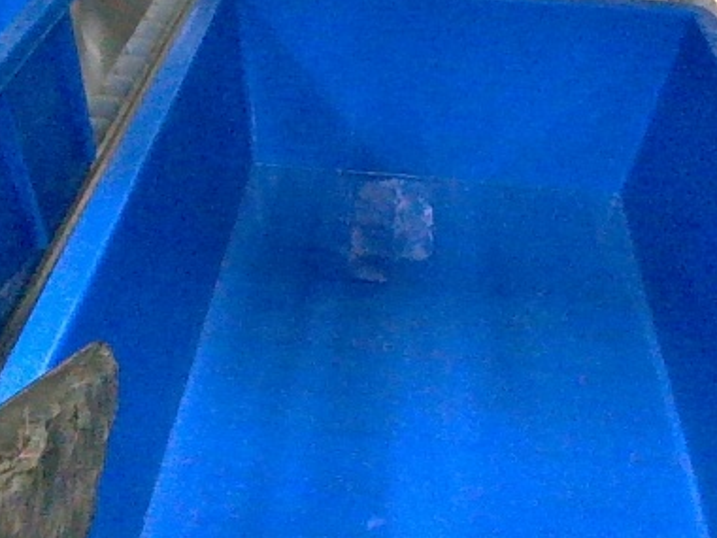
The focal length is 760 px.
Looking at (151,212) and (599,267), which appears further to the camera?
(599,267)

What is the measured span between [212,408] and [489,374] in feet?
0.594

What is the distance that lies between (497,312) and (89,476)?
0.469 metres

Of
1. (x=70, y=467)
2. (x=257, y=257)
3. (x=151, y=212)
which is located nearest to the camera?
(x=70, y=467)

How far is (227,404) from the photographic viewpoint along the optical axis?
481 mm

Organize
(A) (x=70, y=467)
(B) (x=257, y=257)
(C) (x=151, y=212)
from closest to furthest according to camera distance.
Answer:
(A) (x=70, y=467) < (C) (x=151, y=212) < (B) (x=257, y=257)

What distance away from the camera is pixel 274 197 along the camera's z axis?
0.629 metres

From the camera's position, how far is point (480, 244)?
0.597 meters

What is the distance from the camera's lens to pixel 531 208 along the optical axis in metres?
0.629

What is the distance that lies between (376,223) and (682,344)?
0.800 ft

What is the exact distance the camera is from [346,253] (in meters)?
0.586

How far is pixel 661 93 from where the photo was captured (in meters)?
0.579

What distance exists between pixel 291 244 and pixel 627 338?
10.10 inches

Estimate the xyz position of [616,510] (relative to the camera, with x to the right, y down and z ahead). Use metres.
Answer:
(0.146, 0.137, 0.437)

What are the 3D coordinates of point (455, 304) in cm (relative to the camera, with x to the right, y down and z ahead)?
(7.0, 2.5, 55.0)

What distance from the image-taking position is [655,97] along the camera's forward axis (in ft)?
1.920

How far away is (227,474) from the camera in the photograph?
0.445 metres

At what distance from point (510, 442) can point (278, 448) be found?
141 millimetres

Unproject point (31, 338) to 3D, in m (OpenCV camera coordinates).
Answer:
(-0.134, 0.028, 0.309)

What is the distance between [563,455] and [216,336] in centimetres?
23.7

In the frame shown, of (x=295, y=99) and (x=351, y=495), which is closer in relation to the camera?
(x=351, y=495)

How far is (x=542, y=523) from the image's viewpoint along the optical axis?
43.0cm
